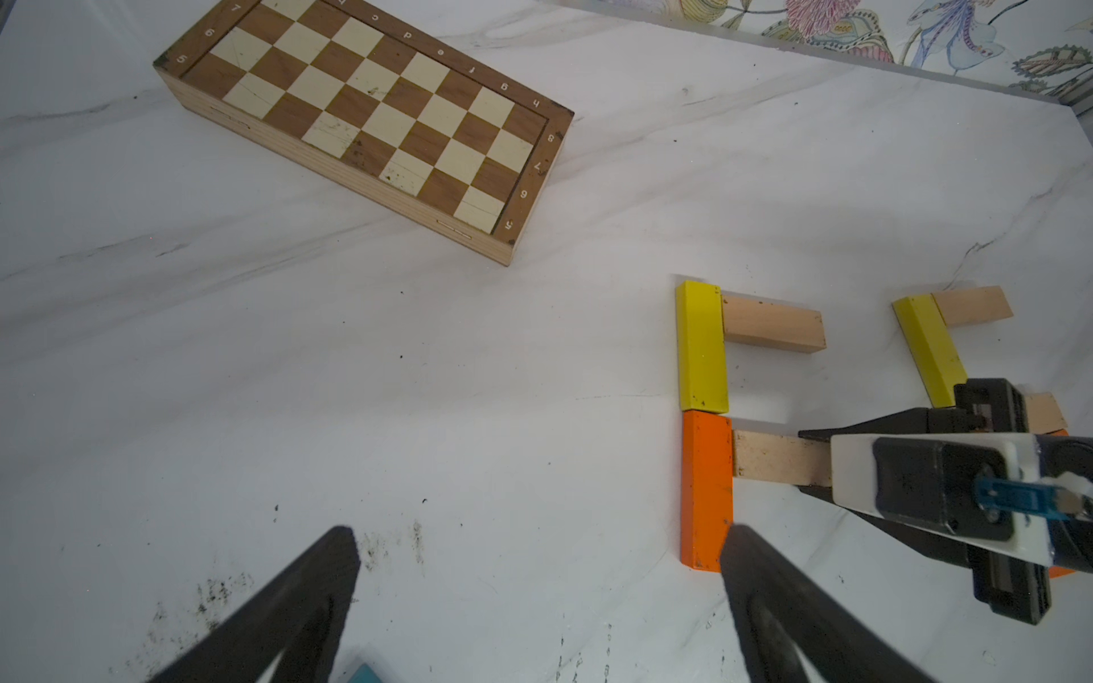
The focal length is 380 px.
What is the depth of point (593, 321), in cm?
27.5
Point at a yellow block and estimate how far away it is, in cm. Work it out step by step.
Position in the image: (703, 373)
Opposite edges: (698, 282), (704, 411)
Size in pixels = √((704 - 698)² + (411 - 282)²) = 129 px
Actual size ≈ 8.8 cm
Distance = focal length × actual size / size in pixels = 380 × 8.8 / 129 = 25.9 cm
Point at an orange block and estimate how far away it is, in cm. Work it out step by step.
Position in the image: (707, 430)
Opposite edges: (682, 490), (732, 491)
Size in pixels = √((732 - 682)² + (491 - 490)²) = 50 px
Actual size ≈ 3.2 cm
Distance = focal length × actual size / size in pixels = 380 × 3.2 / 50 = 24.3 cm
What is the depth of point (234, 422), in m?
0.212
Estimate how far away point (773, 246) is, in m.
0.331
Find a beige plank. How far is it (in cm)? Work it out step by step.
Position in the image: (760, 323)
Opposite edges: (770, 347), (777, 304)
Size in pixels = √((777 - 770)² + (347 - 304)²) = 44 px
Actual size ≈ 3.2 cm
Distance = focal length × actual size / size in pixels = 380 × 3.2 / 44 = 27.6 cm
